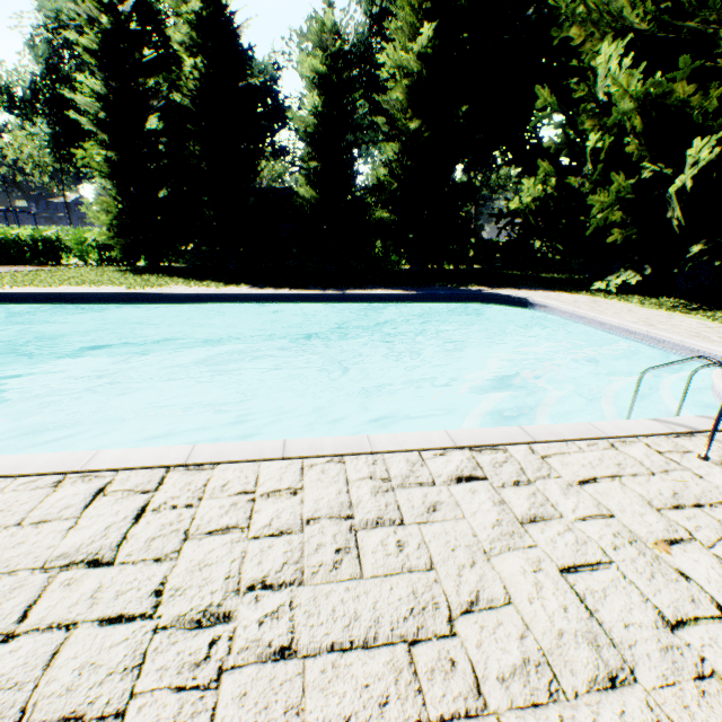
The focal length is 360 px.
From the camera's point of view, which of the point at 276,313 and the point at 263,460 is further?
the point at 276,313

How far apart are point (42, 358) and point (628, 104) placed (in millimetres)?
21012

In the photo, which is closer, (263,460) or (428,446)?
(263,460)

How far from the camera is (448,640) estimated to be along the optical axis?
186cm

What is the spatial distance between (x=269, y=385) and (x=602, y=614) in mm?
10025

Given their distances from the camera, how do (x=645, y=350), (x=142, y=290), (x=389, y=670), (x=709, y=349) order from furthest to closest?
(x=142, y=290) > (x=645, y=350) > (x=709, y=349) > (x=389, y=670)

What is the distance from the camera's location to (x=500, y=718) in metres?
1.57

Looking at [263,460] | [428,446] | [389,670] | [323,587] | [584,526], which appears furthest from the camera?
[428,446]

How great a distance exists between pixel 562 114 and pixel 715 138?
235 inches

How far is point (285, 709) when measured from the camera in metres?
1.58

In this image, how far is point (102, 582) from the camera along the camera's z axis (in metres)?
2.12

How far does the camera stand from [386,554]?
7.73 ft

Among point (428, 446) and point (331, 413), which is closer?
point (428, 446)

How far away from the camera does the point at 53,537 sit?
7.96 feet

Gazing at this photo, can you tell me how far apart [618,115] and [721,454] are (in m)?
11.8

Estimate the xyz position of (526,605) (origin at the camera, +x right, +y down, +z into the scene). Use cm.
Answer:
(94, 139, 205)

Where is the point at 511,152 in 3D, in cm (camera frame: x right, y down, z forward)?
(748, -1034, 1794)

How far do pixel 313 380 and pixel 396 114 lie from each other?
49.9 ft

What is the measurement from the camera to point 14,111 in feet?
93.8

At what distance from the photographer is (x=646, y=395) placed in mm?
6930

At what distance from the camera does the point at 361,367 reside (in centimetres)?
1233

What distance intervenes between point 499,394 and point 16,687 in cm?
916

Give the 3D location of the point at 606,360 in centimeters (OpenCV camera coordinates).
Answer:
(663, -2, 975)
